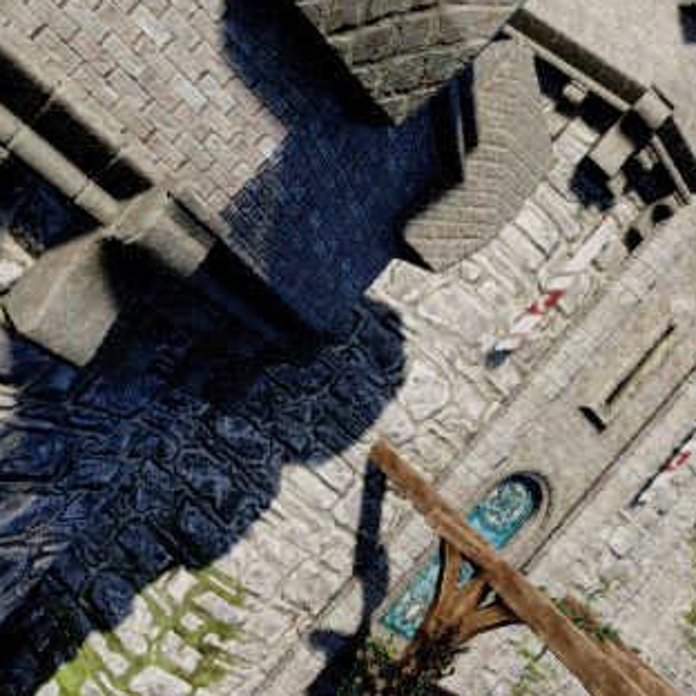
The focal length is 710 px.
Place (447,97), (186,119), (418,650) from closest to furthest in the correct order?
(186,119) → (447,97) → (418,650)

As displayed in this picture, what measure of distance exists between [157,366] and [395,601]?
7736 millimetres

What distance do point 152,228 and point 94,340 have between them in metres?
0.95

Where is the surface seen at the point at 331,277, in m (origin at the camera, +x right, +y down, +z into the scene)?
(-0.14, -0.65, 7.00)

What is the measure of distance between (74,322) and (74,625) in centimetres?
832

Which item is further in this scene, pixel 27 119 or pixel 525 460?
pixel 525 460

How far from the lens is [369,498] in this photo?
450 inches

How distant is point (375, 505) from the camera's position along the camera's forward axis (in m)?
11.5

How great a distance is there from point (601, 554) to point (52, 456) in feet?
36.8

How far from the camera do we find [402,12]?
4382 mm

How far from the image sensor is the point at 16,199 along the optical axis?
4.87 metres

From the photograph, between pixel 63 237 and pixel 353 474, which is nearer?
pixel 63 237

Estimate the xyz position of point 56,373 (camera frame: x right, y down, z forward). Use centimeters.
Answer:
(-219, 22, 556)

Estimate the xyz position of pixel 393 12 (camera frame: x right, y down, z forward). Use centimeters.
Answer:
(28, -196, 438)

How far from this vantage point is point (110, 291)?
4949 millimetres

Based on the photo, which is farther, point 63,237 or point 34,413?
point 34,413

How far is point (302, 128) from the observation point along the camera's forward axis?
5.05 m

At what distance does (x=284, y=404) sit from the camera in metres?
11.4

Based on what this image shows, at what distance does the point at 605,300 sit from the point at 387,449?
14.3 feet

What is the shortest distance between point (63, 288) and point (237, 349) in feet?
7.26

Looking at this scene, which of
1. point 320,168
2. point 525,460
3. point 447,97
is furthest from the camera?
point 525,460

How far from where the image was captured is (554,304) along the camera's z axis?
1167 cm

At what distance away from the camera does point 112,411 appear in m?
6.51
